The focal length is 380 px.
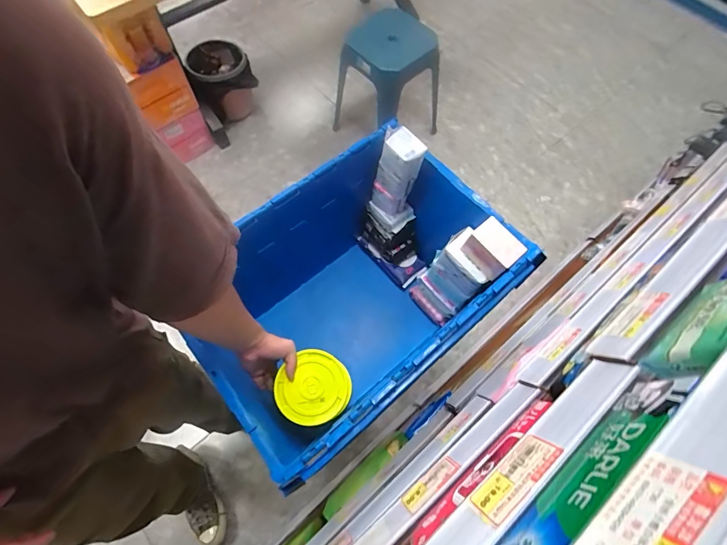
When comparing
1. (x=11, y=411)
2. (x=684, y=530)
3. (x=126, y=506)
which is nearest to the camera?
(x=684, y=530)

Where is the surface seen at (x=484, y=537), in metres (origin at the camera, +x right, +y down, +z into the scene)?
(0.079, 0.173, 0.249)

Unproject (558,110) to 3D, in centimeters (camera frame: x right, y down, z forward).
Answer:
(103.4, -85.9, 203.1)

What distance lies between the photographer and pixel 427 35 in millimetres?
1523

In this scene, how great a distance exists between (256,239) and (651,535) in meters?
0.745

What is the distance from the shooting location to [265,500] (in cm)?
132.0

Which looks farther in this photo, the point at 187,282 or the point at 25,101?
the point at 187,282

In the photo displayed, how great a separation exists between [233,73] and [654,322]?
201.5 cm

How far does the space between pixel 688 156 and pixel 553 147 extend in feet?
2.378

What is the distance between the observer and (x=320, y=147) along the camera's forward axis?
80.66 inches

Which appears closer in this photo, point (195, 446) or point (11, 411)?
point (11, 411)

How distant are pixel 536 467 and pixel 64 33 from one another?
1.296 ft

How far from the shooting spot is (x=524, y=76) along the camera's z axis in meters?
2.126

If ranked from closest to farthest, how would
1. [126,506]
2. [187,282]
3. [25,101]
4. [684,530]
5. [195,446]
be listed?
[684,530], [25,101], [187,282], [126,506], [195,446]

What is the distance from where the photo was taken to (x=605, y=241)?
1406mm

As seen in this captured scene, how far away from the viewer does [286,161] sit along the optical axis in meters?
2.034

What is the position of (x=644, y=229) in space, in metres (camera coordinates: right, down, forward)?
(0.585, -0.090, 0.795)

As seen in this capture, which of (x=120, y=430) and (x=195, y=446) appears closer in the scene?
(x=120, y=430)

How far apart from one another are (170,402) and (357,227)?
61.3cm

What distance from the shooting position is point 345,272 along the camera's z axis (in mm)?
1078

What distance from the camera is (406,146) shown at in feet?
2.509

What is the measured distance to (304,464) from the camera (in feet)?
1.864

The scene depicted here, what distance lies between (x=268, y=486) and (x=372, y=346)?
735 mm
